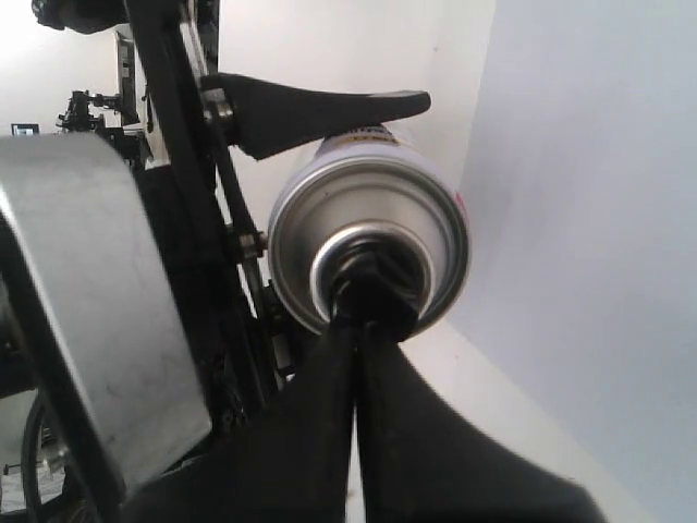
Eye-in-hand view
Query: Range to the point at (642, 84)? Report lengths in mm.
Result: About 207 millimeters.
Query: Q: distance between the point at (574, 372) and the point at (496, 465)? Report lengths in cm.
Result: Looks like 20.5 centimeters.
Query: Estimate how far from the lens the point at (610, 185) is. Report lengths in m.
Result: 0.222 meters or so.
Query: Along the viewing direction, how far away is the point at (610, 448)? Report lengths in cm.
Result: Estimated at 23.0 centimeters.
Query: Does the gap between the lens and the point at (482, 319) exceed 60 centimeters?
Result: no
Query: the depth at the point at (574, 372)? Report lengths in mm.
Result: The depth is 246 millimeters.
